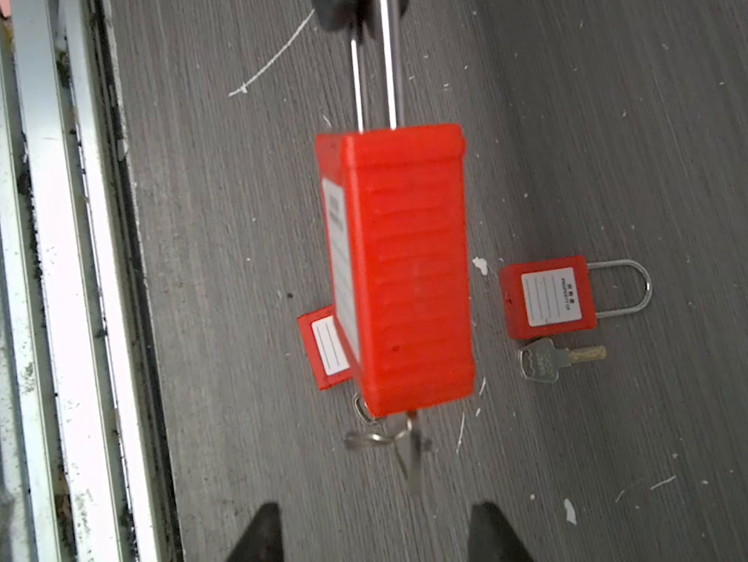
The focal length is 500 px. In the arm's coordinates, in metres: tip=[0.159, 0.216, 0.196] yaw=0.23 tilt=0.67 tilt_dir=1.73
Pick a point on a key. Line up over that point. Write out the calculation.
Key: pixel (544, 358)
Where the gripper would land: (359, 410)
Error right in the picture: about 0.107 m
Error up in the picture: about 0.025 m
Picture right, in the arm's axes = (cos(yaw), sin(yaw)) = (cos(0.23), sin(0.23)) = (0.974, 0.228)
Picture up, in the arm's axes = (-sin(yaw), cos(yaw)) = (-0.228, 0.974)
Move = error right * picture right + error up * picture up = 0.107 * (0.974, 0.228) + 0.025 * (-0.228, 0.974) = (0.099, 0.049) m
Goal = tip + move = (0.159, 0.216) + (0.099, 0.049) = (0.258, 0.265) m
Distance to move = sqrt(0.099^2 + 0.049^2) = 0.110 m
Lined up to begin with (within 0.02 m)? 0.110 >= 0.02, so no
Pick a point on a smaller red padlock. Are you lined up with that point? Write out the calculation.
Smaller red padlock: pixel (549, 306)
Where the gripper would land: (359, 410)
Error right in the picture: about 0.105 m
Error up in the picture: about 0.053 m
Picture right, in the arm's axes = (cos(yaw), sin(yaw)) = (cos(0.23), sin(0.23)) = (0.974, 0.228)
Picture up, in the arm's axes = (-sin(yaw), cos(yaw)) = (-0.228, 0.974)
Move = error right * picture right + error up * picture up = 0.105 * (0.974, 0.228) + 0.053 * (-0.228, 0.974) = (0.090, 0.076) m
Goal = tip + move = (0.159, 0.216) + (0.090, 0.076) = (0.249, 0.292) m
Distance to move = sqrt(0.090^2 + 0.076^2) = 0.118 m
Lined up (within 0.02 m)? 0.118 >= 0.02, so no
